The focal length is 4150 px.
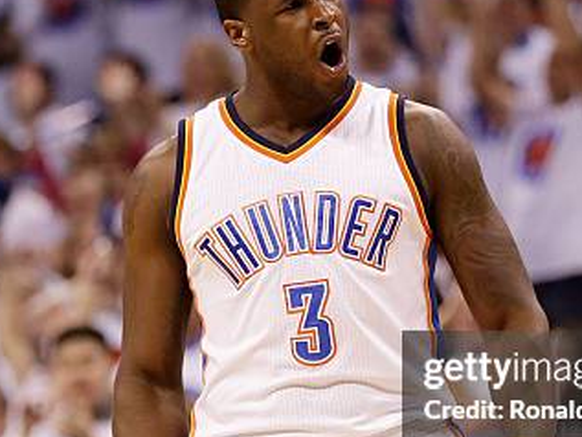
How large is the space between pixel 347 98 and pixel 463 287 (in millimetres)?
486

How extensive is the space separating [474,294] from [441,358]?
213mm

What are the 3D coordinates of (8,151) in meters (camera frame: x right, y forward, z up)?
(-1.59, 23.27, 0.38)

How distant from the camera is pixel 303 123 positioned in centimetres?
846

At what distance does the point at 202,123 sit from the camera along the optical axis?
8558 mm

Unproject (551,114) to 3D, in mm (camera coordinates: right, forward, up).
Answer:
(1202, 19128, 478)

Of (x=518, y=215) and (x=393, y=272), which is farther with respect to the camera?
(x=518, y=215)

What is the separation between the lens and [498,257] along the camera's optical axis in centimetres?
818

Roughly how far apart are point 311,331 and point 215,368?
27 centimetres

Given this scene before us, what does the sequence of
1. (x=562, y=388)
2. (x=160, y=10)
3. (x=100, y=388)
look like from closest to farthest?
(x=562, y=388) → (x=100, y=388) → (x=160, y=10)

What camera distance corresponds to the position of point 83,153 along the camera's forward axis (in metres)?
21.9

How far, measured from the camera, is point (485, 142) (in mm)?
19815

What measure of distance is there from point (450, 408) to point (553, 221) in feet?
34.3

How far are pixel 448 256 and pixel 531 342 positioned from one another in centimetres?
27

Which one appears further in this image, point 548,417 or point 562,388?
point 562,388

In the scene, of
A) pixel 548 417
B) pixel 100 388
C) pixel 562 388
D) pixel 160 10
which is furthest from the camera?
pixel 160 10

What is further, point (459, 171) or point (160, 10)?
point (160, 10)

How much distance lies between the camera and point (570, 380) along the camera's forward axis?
31.8ft

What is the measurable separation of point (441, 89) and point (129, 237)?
12.0 metres

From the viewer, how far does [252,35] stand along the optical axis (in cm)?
841

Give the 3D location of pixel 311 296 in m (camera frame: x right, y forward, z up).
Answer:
(0.04, 8.10, -0.15)

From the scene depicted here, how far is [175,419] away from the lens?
8.48 m

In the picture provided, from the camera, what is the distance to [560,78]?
62.0ft
